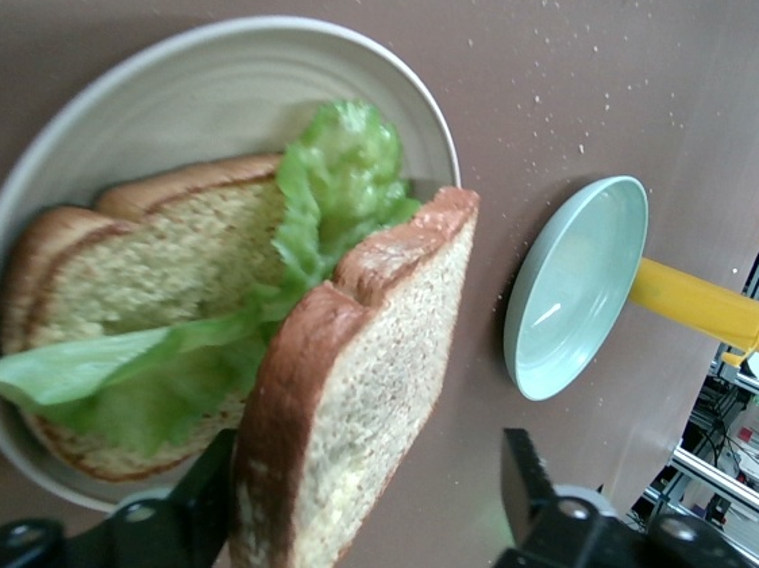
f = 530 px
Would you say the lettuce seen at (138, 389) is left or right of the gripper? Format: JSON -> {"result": "left"}
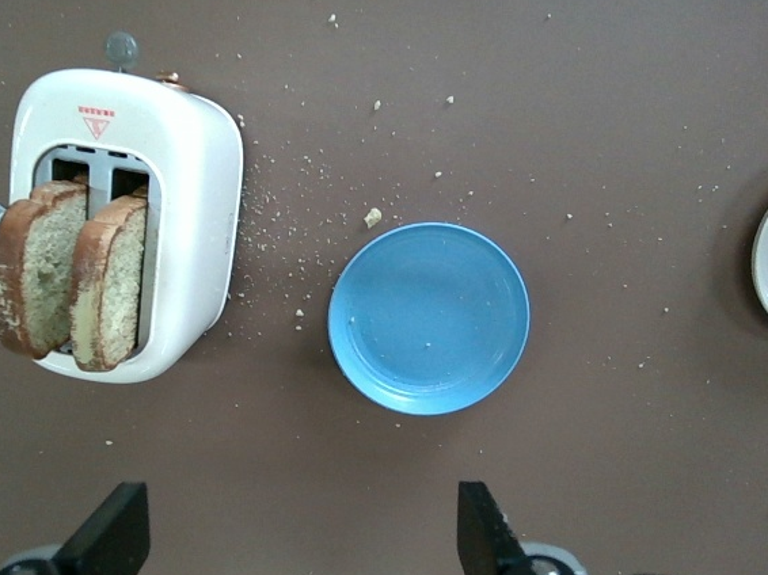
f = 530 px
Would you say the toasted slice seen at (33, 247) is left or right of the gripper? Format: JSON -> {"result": "left"}
